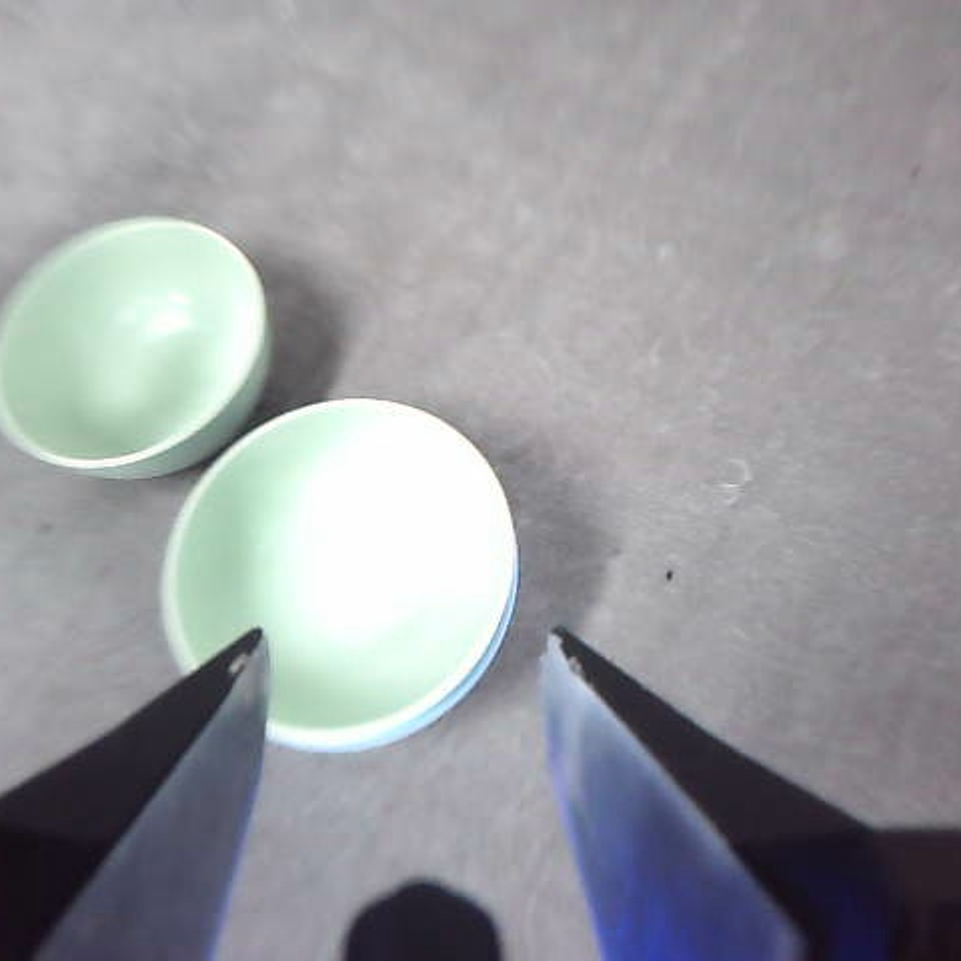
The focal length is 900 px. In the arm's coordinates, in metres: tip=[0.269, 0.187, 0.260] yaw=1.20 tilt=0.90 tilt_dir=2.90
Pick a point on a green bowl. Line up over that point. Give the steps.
Green bowl: at (127, 349)
Spot straight below the gripper: (508, 860)
Offset right in the picture ~ -0.185 m
Offset up in the picture ~ 0.247 m
Picture right, in the arm's axes = (cos(yaw), sin(yaw)) = (cos(1.20), sin(1.20)) = (0.362, 0.932)
Picture up, in the arm's axes = (-sin(yaw), cos(yaw)) = (-0.932, 0.362)
Move = offset right * picture right + offset up * picture up = -0.185 * (0.362, 0.932) + 0.247 * (-0.932, 0.362) = (-0.297, -0.083) m
Goal = tip + move = (0.269, 0.187) + (-0.297, -0.083) = (-0.028, 0.104) m
Distance to move = sqrt((-0.297)**2 + (-0.083)**2) = 0.308 m
Already lined up (within 0.02 m)? 0.308 >= 0.02, so no
